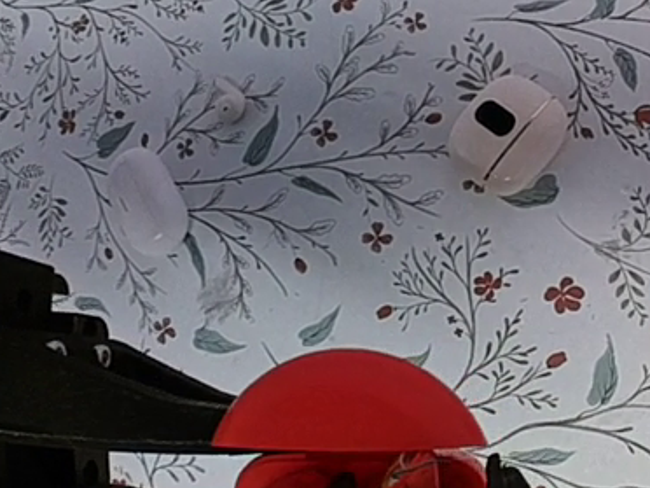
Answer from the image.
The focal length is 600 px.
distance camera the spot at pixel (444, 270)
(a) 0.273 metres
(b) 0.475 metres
(a) 0.273 metres

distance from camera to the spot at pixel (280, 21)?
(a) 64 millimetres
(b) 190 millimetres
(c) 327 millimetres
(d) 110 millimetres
(c) 327 millimetres

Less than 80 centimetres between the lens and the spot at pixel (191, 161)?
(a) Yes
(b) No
(a) Yes

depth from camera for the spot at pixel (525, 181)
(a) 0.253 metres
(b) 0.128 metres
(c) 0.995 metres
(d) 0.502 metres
(a) 0.253 metres

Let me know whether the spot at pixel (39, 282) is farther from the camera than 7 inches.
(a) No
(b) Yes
(a) No

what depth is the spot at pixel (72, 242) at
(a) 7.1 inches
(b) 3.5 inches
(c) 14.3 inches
(c) 14.3 inches

